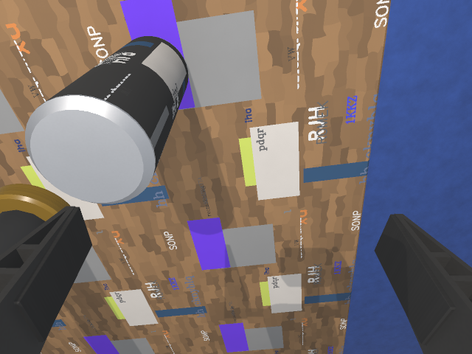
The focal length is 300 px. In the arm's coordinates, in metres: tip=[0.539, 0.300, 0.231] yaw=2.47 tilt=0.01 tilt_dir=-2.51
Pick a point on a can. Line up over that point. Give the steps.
Can: at (110, 123)
Spot straight below the gripper: (233, 80)
Gap right in the image ≈ -0.049 m
Gap up in the image ≈ 0.021 m (measured parallel to the ground, though from here the point appears below the landing spot)
Image right, in the arm's axes = (cos(yaw), sin(yaw)) = (cos(2.47), sin(2.47)) = (-0.783, 0.622)
Image up, in the arm's axes = (-sin(yaw), cos(yaw)) = (-0.622, -0.783)
Move = gap right × image right + gap up × image up = -0.049 × (-0.783, 0.622) + 0.021 × (-0.622, -0.783) = (0.025, -0.047) m
New position = tip + move = (0.539, 0.300) + (0.025, -0.047) = (0.564, 0.253) m
Length of the move = √(0.025² + (-0.047)²) = 0.053 m
Lined up to begin with (within 0.02 m)? 0.053 ≥ 0.02, so no
